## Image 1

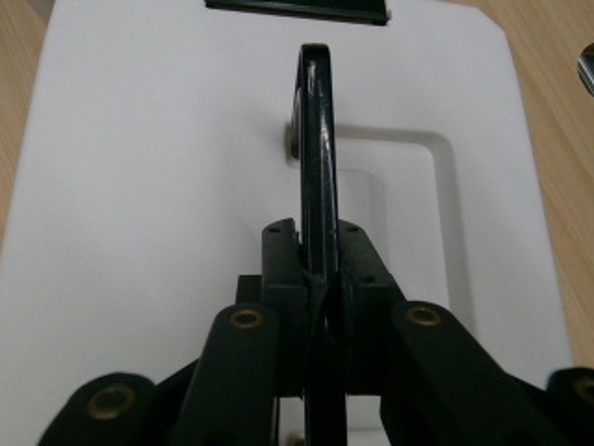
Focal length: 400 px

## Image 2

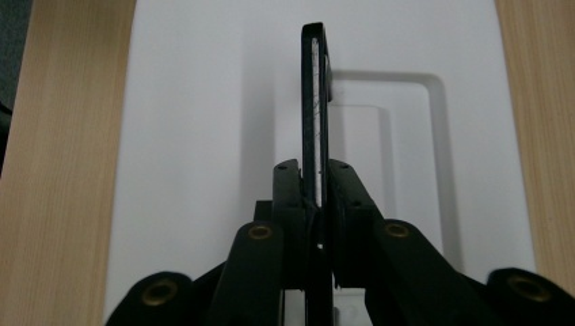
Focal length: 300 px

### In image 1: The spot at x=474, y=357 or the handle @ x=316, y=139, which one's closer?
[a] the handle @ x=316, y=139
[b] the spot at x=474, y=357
b

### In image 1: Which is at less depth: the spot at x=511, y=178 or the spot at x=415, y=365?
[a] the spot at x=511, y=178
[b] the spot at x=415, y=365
b

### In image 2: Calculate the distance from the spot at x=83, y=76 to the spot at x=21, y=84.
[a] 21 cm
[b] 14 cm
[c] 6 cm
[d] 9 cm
c

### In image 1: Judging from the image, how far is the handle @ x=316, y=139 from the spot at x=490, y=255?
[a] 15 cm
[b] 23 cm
a

